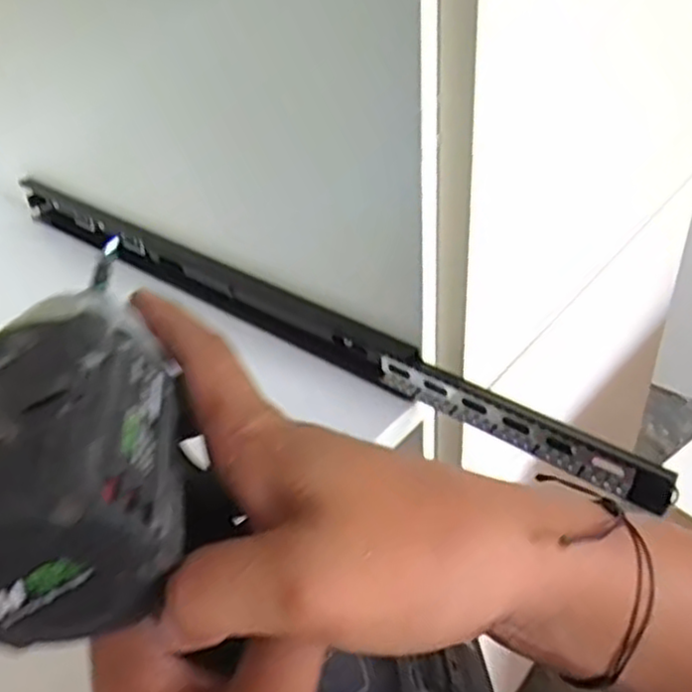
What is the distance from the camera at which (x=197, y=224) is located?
65.3 centimetres

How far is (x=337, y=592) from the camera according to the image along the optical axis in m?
0.177

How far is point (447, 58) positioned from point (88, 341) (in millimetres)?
201

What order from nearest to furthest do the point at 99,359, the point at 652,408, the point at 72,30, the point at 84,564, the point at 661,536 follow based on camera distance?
the point at 84,564, the point at 99,359, the point at 661,536, the point at 72,30, the point at 652,408

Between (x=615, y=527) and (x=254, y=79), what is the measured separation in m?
0.498

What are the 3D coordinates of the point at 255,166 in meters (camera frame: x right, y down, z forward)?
(-0.078, -0.154, 0.638)

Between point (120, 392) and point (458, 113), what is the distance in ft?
0.666

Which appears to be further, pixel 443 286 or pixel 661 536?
pixel 443 286

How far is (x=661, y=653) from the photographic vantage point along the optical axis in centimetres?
21.8

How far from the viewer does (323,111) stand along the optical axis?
1.945 feet

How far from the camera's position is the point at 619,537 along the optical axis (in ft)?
0.684

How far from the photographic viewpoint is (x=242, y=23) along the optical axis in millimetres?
579

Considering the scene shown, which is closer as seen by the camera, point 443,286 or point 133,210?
point 443,286

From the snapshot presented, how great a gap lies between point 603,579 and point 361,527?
73 millimetres

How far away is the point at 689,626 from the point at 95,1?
599 millimetres

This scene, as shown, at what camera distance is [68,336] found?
0.213 metres

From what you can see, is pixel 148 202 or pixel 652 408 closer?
pixel 148 202

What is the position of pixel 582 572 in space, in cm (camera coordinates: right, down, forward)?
(6.4, 6.1, 20.2)

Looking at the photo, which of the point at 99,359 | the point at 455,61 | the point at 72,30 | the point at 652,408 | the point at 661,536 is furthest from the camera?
the point at 652,408

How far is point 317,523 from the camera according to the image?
0.185 m

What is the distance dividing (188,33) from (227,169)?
11.1 cm

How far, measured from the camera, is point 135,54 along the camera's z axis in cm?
61.3

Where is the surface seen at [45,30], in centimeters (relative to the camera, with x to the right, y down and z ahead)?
(-24.7, -25.9, 61.2)
